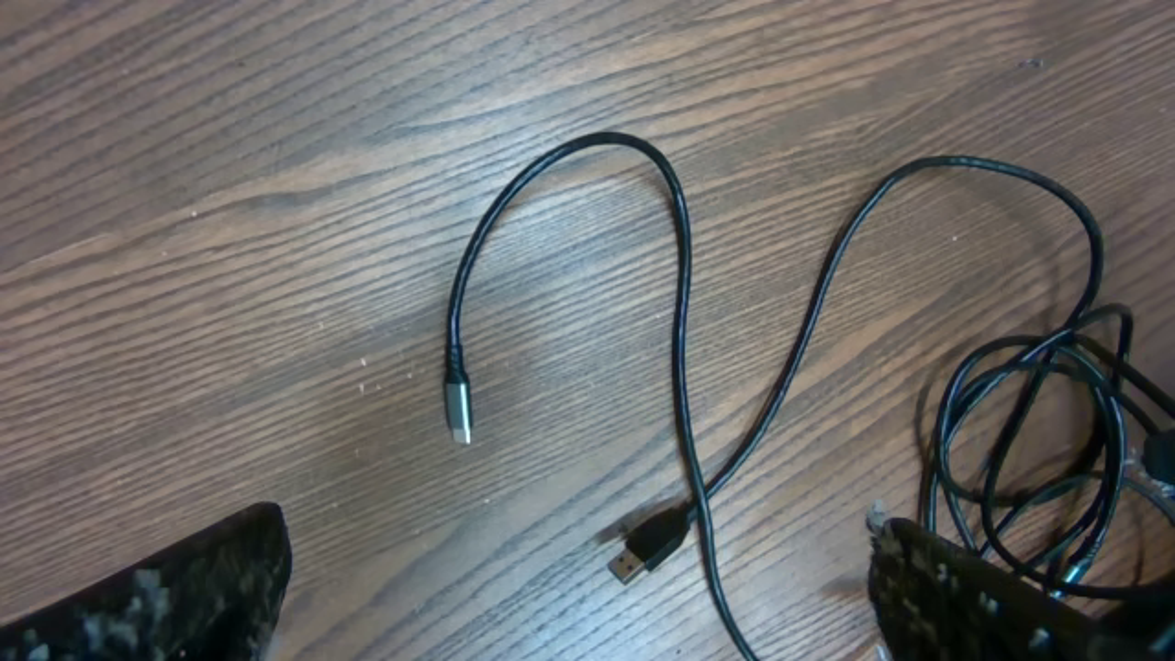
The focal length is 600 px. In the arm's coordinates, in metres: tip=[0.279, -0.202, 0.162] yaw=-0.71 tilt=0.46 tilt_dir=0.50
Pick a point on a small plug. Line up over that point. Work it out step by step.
Small plug: pixel (654, 538)
Where the gripper would land: (518, 397)
Gap right in the image ~ 0.062 m
Gap up in the image ~ -0.066 m
Image right, in the arm's axes = (cos(yaw), sin(yaw)) = (cos(-0.71), sin(-0.71)) = (0.758, -0.652)
Image up, in the arm's axes = (-sin(yaw), cos(yaw)) = (0.652, 0.758)
Move = gap right * image right + gap up * image up = 0.062 * (0.758, -0.652) + (-0.066) * (0.652, 0.758) = (0.004, -0.090) m
New position = tip + move = (0.279, -0.202) + (0.004, -0.090) = (0.283, -0.292) m
Length of the move = sqrt(0.004**2 + (-0.090)**2) = 0.090 m
Lined up already (within 0.02 m)? 0.090 >= 0.02, so no
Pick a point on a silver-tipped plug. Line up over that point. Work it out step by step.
Silver-tipped plug: pixel (459, 410)
Where the gripper would land: (518, 397)
Gap right in the image ~ -0.026 m
Gap up in the image ~ -0.005 m
Image right, in the arm's axes = (cos(yaw), sin(yaw)) = (cos(-0.71), sin(-0.71)) = (0.758, -0.652)
Image up, in the arm's axes = (-sin(yaw), cos(yaw)) = (0.652, 0.758)
Move = gap right * image right + gap up * image up = -0.026 * (0.758, -0.652) + (-0.005) * (0.652, 0.758) = (-0.023, 0.013) m
New position = tip + move = (0.279, -0.202) + (-0.023, 0.013) = (0.256, -0.189) m
Length of the move = sqrt((-0.023)**2 + 0.013**2) = 0.026 m
Lined up already (within 0.02 m)? 0.026 >= 0.02, so no
